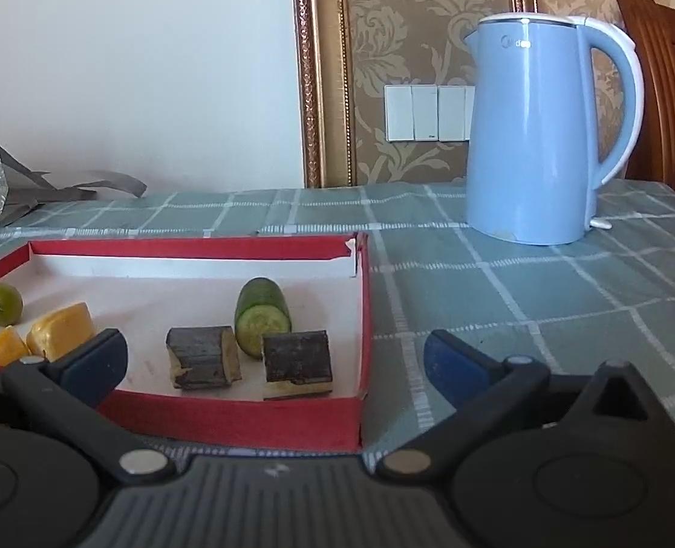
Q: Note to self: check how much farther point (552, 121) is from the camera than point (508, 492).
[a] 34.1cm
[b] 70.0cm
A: a
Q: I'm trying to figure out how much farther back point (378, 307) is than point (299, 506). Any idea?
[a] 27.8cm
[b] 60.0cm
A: a
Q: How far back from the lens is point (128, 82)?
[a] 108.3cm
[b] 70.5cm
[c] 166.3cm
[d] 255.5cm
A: b
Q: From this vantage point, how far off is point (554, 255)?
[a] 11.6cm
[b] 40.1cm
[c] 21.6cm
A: b
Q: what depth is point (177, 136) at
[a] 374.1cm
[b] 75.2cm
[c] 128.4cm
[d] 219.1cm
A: b
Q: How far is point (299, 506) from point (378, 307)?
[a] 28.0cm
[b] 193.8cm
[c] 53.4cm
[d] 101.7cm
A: a
